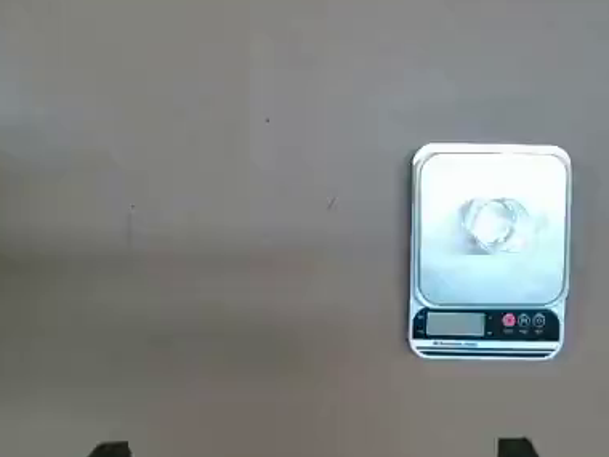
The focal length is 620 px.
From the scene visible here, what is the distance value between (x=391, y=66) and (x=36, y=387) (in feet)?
1.542

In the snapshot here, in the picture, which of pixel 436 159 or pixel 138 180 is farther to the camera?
pixel 138 180

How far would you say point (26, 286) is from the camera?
2.067ft

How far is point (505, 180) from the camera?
548 mm

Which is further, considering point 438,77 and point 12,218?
point 12,218

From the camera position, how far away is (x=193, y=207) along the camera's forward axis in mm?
610

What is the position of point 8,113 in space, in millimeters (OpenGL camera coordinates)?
(-282, 111, -617)

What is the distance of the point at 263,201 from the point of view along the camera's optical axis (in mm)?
603

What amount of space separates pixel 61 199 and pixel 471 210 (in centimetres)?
39.2

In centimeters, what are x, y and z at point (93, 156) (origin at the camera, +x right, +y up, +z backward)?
(-20.1, 7.0, -61.4)

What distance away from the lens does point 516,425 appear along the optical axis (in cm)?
59.8

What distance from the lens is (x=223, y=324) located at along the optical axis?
0.616 m

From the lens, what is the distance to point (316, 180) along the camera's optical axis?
23.53 inches

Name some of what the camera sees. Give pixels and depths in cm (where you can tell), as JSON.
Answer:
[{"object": "scale", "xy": [489, 321], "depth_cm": 57.0}, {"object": "small clear measuring cup", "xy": [489, 223]}]

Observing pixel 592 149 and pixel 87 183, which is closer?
pixel 592 149

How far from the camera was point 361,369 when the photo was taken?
23.92 inches

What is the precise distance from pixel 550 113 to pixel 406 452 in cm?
36.0

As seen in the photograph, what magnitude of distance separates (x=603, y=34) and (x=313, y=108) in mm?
283
